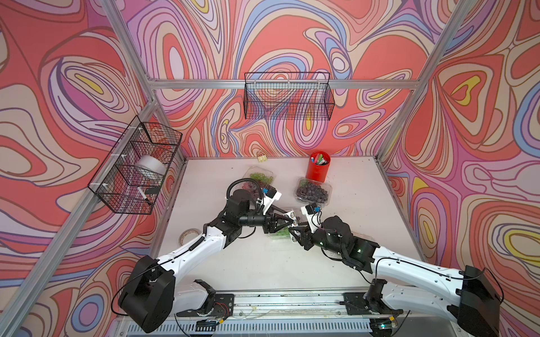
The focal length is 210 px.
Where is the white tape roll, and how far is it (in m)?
(150, 163), 0.750 m
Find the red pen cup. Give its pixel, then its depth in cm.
(318, 162), 106.9 cm
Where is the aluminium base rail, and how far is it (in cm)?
(306, 303), 76.5 cm
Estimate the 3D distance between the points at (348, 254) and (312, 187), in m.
0.467
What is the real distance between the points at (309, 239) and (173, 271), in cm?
40.6
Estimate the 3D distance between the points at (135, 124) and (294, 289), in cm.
90.2
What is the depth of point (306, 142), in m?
1.192
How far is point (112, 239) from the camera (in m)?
0.732
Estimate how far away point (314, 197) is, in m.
0.997
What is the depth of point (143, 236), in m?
0.899
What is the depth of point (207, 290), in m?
0.644
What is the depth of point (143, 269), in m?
0.425
